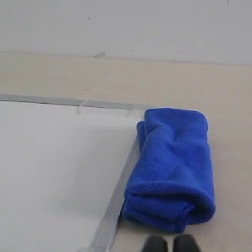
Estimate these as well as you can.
The width of the blue cloth at pixel x=171, y=167 is 74 mm.
The blue cloth at pixel x=171, y=167 sits 375 mm from the camera.
